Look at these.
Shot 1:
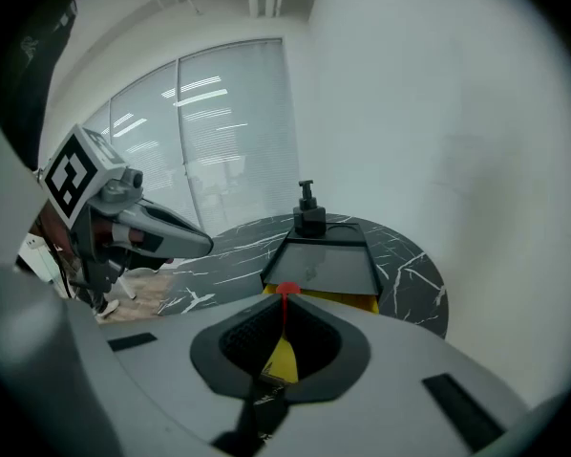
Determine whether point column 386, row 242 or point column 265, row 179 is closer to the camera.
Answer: point column 386, row 242
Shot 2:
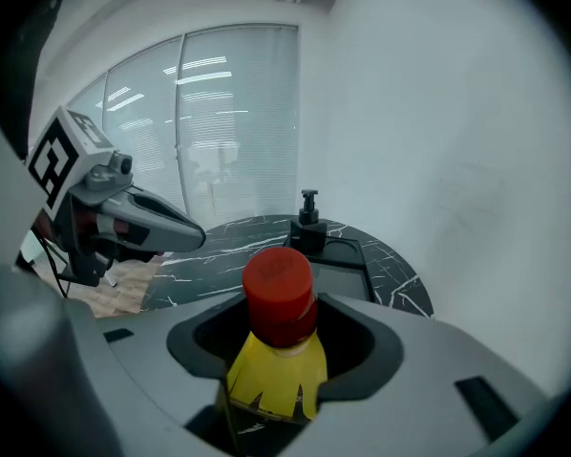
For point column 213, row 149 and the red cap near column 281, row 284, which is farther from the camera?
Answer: point column 213, row 149
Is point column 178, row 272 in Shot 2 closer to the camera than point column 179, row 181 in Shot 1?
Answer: yes
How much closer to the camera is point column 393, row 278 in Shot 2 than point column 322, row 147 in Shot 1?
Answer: 0.733 metres
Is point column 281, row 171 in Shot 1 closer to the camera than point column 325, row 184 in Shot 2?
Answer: no
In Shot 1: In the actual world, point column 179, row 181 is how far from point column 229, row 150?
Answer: 0.615 metres
